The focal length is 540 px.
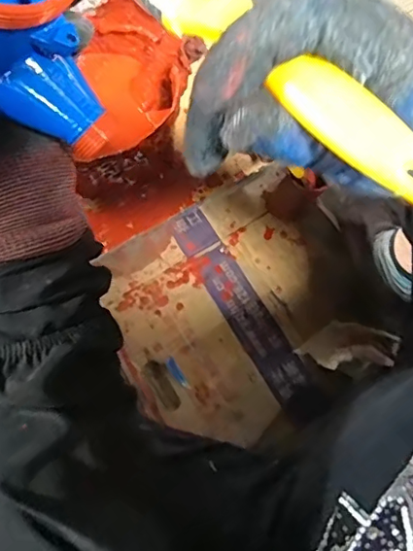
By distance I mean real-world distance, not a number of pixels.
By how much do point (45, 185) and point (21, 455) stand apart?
0.117 m

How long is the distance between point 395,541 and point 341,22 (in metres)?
0.187

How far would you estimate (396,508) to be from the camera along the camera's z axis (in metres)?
0.240

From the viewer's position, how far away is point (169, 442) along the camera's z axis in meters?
0.386

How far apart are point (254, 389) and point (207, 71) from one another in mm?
663

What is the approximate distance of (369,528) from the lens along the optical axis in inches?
9.48

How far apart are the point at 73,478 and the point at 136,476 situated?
0.052 m

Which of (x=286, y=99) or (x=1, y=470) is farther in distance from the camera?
(x=1, y=470)

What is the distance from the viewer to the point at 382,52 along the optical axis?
6.90 inches

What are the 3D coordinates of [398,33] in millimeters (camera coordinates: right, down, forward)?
(64, -81, 177)

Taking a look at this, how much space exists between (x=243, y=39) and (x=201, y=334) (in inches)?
26.07

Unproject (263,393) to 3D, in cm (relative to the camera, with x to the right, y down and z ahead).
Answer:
(7.6, 15.7, 79.3)

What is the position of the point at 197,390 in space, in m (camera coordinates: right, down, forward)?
(-0.015, 0.154, 0.786)

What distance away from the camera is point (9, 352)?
239 mm

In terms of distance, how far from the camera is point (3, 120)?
9.21 inches

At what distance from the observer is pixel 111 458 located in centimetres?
27.2

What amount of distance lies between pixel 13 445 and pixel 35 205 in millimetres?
104

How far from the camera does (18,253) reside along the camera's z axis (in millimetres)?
239

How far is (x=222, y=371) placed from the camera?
79.5cm
